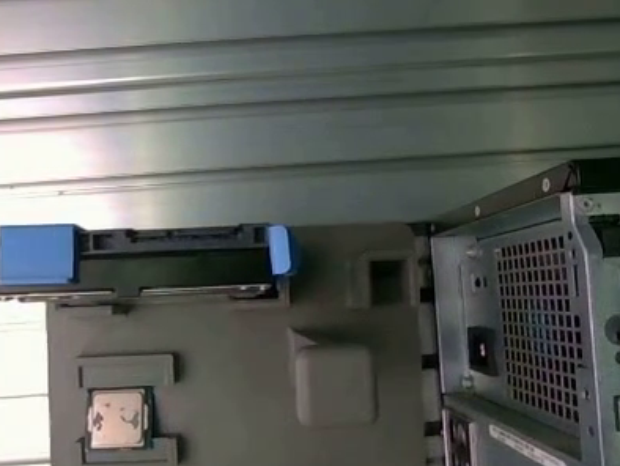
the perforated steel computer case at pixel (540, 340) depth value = 27.6 cm
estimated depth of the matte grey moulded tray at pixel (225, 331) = 35.9 cm
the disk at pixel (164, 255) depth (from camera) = 21.4 cm
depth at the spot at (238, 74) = 38.4 cm
